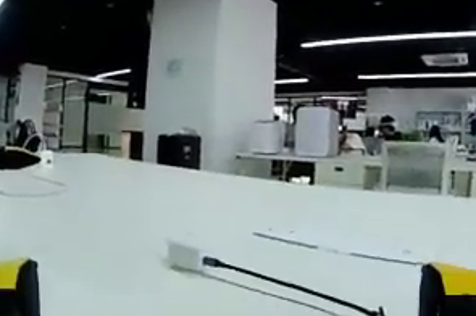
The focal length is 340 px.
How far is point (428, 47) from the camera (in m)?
4.746
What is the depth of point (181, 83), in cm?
348.5
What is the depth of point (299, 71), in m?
5.384
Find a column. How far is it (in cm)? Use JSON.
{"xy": [215, 26], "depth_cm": 328.3}
